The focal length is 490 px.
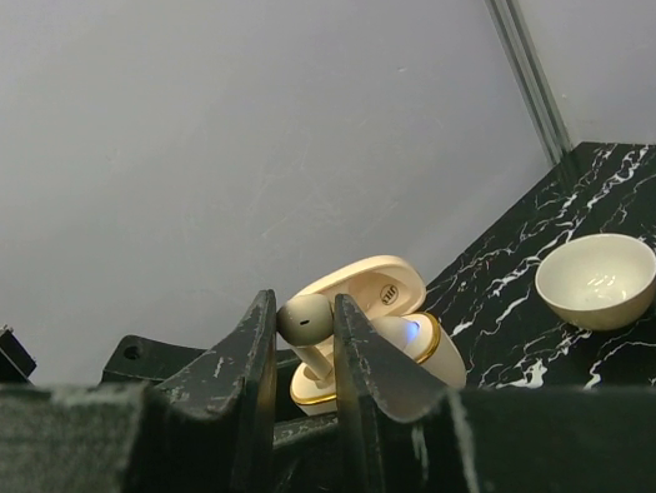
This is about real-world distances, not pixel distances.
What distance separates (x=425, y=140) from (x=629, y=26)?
0.290 meters

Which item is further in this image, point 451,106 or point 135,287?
point 451,106

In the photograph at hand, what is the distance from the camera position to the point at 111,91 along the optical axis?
548 millimetres

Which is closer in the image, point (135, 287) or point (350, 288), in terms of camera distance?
point (350, 288)

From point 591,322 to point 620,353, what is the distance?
4.2cm

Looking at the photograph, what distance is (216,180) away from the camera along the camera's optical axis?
623 mm

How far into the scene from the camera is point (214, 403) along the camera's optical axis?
71 millimetres

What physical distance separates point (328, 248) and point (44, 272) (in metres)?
0.367

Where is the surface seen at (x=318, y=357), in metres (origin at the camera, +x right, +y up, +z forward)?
(-0.003, -0.035, 0.154)

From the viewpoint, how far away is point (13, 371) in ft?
0.630

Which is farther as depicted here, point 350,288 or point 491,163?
point 491,163

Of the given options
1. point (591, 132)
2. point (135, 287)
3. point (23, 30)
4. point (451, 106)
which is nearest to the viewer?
point (23, 30)

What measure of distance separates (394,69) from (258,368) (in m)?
0.668

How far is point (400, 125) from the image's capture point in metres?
0.716

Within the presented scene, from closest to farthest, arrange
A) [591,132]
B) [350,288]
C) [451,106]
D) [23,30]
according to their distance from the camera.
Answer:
1. [350,288]
2. [23,30]
3. [451,106]
4. [591,132]

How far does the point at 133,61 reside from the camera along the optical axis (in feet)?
1.804

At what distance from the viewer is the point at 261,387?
80 mm

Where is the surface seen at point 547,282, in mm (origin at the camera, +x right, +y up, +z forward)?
(244, -39, 551)

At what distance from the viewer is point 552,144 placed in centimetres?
83.1

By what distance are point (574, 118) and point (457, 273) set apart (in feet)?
1.088

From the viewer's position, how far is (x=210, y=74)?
58.9 cm

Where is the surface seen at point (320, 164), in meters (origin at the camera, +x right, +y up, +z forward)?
(-0.011, 0.113, 0.678)

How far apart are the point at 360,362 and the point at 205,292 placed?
0.586 m
